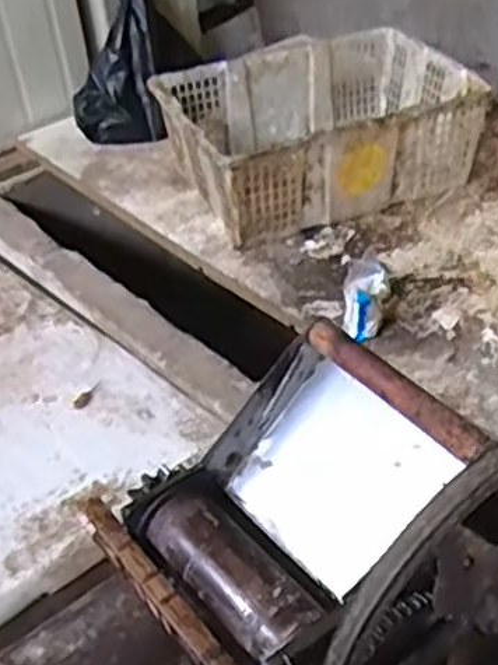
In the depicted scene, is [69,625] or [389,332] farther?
[389,332]

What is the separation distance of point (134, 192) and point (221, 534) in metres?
0.99

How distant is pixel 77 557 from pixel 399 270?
24.66 inches

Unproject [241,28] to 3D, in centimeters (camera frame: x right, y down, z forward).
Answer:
(-1.8, -76.1, 216.6)

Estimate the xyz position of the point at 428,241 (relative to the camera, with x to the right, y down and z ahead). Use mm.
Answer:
(278, -138, 1279)

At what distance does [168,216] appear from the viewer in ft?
4.63

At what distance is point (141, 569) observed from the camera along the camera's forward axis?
55.9 cm

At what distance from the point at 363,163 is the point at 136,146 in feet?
1.68

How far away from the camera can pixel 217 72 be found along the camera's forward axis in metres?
1.45

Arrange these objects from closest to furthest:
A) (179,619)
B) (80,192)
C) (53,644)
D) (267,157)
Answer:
1. (179,619)
2. (53,644)
3. (267,157)
4. (80,192)

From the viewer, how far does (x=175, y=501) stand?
58.7cm

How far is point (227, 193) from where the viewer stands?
124.3 centimetres

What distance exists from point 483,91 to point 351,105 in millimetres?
333

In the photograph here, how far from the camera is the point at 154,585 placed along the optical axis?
54.9cm

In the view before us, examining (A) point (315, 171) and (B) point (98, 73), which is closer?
(A) point (315, 171)

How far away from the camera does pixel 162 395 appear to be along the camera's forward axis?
3.568ft

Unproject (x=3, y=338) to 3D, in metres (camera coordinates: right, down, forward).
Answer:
(-0.365, 0.010, 1.229)

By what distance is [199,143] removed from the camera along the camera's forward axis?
1238 mm

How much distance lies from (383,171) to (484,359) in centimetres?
39.8

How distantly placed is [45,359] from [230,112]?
606 millimetres

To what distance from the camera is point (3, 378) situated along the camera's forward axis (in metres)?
1.14

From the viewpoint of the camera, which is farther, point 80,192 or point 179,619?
point 80,192

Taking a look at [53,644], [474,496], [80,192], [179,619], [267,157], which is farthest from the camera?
[80,192]
